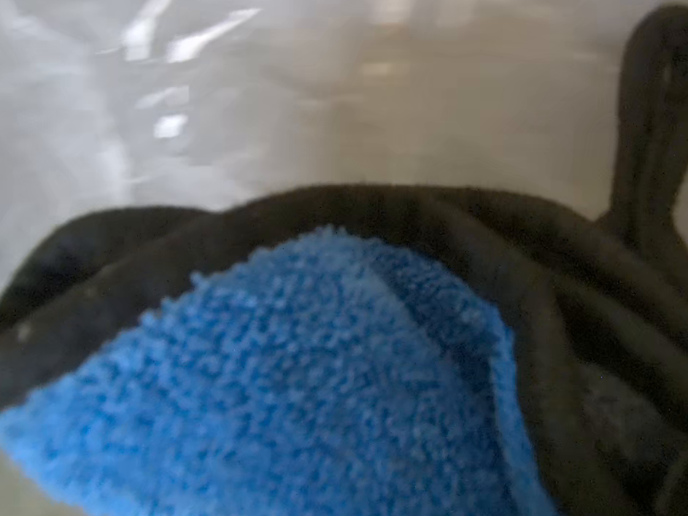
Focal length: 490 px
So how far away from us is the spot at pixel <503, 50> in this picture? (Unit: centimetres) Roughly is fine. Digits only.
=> 10
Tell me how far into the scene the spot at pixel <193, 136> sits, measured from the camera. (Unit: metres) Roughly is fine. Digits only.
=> 0.14
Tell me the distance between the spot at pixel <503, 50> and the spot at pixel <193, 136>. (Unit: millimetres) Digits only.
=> 88
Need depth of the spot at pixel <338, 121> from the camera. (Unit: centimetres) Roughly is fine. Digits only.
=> 12
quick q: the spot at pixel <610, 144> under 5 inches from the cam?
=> yes
